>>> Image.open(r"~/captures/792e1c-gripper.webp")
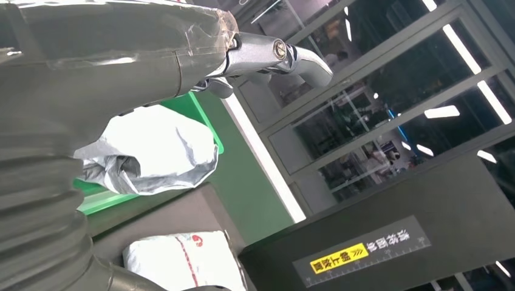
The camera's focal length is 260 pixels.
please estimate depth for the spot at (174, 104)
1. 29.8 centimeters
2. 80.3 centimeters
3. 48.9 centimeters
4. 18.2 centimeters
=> 3
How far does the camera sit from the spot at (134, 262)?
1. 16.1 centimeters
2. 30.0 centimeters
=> 2
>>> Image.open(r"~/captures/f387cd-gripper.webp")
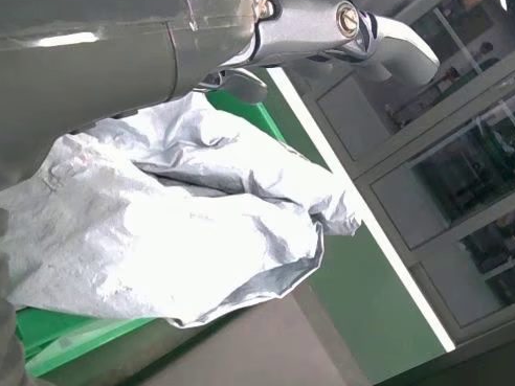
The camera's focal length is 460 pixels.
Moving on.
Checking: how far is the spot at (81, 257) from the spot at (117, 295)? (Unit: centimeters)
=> 2.1 centimeters
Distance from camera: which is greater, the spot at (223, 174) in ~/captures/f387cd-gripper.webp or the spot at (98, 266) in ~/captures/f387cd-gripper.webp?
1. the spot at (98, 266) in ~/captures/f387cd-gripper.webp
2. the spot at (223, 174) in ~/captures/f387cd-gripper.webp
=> 2
